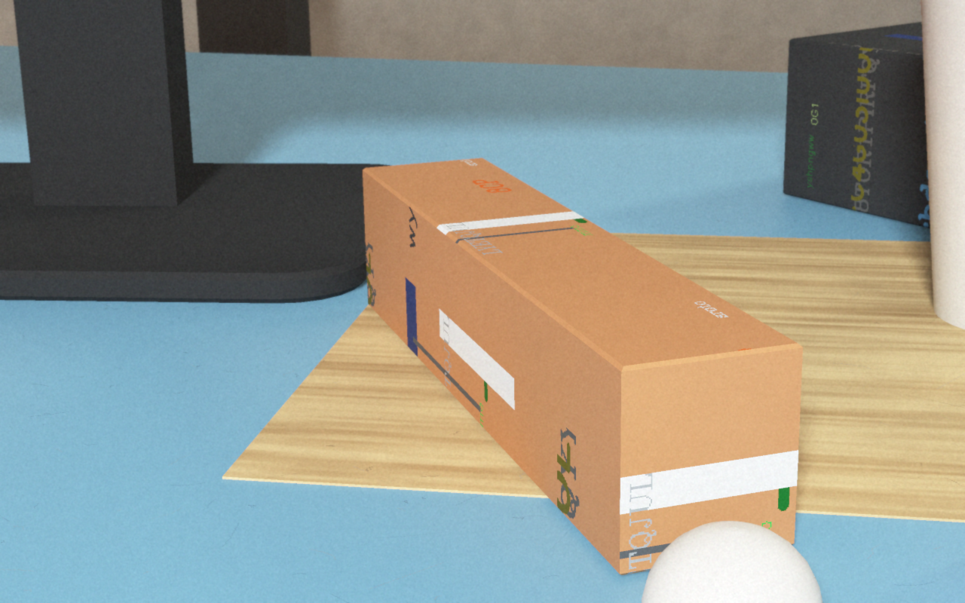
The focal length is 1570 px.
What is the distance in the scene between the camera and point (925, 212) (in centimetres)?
56.9

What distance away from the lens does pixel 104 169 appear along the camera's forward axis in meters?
0.582

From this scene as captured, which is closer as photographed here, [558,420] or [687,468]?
[687,468]

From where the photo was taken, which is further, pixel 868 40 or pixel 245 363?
pixel 868 40

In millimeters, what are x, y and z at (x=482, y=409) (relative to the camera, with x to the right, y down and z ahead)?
(0, 27, 386)

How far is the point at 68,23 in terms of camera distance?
1.859 ft

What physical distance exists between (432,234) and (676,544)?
165mm

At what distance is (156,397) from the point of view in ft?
1.364

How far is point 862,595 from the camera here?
0.994 feet

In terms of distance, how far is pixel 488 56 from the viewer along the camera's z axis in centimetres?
354.9

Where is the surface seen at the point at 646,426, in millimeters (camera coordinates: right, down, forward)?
(32, 24, 303)

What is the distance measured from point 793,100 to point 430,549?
0.340 m

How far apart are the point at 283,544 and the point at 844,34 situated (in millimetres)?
375

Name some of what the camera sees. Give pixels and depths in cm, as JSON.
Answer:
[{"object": "box", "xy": [586, 358], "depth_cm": 31.5}]

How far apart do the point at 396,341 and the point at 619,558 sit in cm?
16.0

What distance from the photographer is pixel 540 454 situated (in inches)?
13.72

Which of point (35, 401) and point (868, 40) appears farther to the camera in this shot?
point (868, 40)

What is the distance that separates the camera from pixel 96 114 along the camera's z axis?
57.6cm
